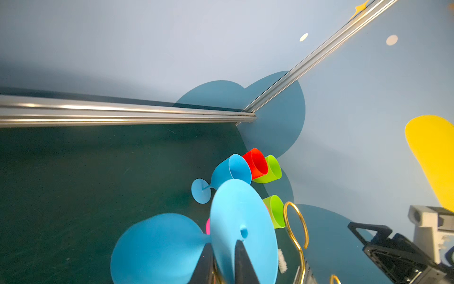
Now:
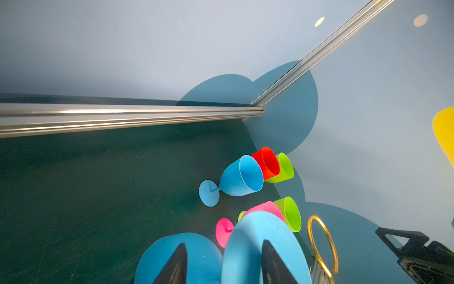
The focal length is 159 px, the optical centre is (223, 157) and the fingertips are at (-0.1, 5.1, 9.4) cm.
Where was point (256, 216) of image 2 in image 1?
[229, 183]
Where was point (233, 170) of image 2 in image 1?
[223, 168]
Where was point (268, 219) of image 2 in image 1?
[240, 188]
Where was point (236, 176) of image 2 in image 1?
[225, 174]
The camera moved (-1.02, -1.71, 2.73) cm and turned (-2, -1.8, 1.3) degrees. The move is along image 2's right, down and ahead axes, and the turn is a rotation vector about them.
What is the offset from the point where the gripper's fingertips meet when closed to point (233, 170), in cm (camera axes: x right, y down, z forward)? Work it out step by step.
Match in image 1: (223, 168)
Lens distortion: small
Without the rotation = (223, 168) rotated by (2, 1.8, -1.3) degrees = (228, 162)
Shift in y = 162 - 170 = -8 px, too small to triangulate
Depth by eye ~ 35.7 cm
Right of the camera ~ 2.1 cm
Down from the camera ~ 2.8 cm
From the fingertips = (right, down, depth) - fingertips = (2.1, 2.8, 35.7) - (-0.1, 5.1, 9.4) = (2.2, -2.3, 26.3) cm
Would the fingertips close on that exact spot? no
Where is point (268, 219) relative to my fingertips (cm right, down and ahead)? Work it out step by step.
Match in image 1: (240, 188)
Lens distortion: small
Without the rotation = (240, 188) rotated by (2, 1.8, -1.3) degrees = (246, 182)
Shift in y = 182 - 219 = -37 px
Pixels from centre = 182 - 157 = 25 px
Depth = (focal length * move down - pixels from centre * move ahead) / shift = (159 * (-1.71) - 25 * 2.73) / (-37) = (-271.89 - 68.25) / (-37) = -340.14 / (-37) = 9.2 cm
Right of the camera ~ 2.6 cm
Down from the camera ~ 3.3 cm
From the fingertips = (right, down, depth) - fingertips = (2.6, 3.3, 9.2) - (-0.1, 5.1, 9.4) = (2.7, -1.8, -0.2) cm
Would the fingertips close on that exact spot? maybe
